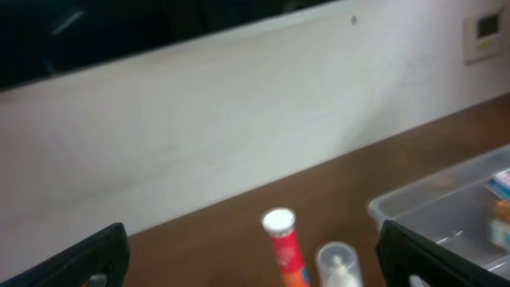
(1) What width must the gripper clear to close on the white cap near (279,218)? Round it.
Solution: 3 centimeters.
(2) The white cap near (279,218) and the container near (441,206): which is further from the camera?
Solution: The container.
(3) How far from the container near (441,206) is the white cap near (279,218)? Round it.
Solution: 24 centimeters.
